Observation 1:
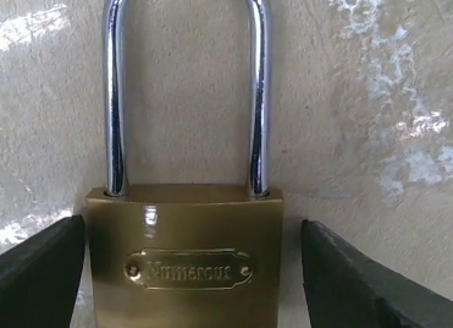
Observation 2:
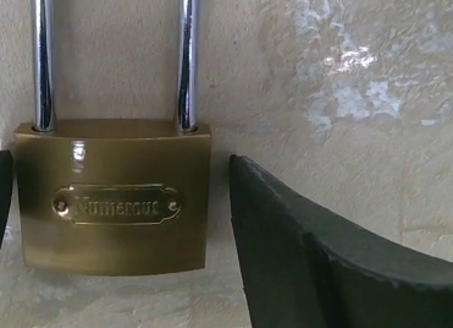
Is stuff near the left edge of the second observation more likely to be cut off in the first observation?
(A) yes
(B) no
B
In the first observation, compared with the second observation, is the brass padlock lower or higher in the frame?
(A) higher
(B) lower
B
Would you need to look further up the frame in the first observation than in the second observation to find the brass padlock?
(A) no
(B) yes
A
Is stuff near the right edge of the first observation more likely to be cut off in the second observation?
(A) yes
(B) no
B
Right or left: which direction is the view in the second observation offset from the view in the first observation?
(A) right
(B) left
A
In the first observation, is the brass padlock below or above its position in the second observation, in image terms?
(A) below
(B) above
A
